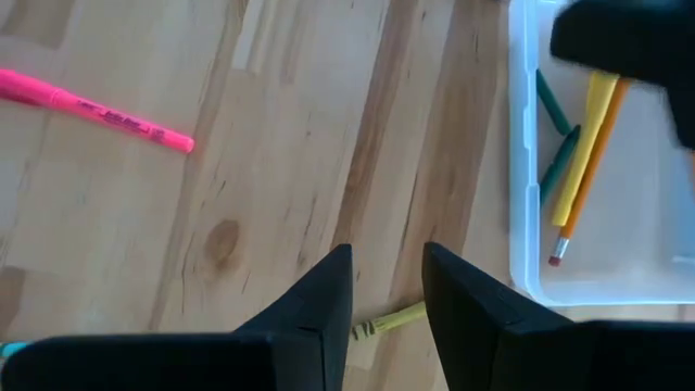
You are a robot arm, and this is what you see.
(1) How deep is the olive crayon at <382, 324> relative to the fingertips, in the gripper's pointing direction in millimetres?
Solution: 87
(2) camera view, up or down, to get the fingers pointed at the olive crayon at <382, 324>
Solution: down
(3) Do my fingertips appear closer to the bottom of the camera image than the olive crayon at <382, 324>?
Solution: no
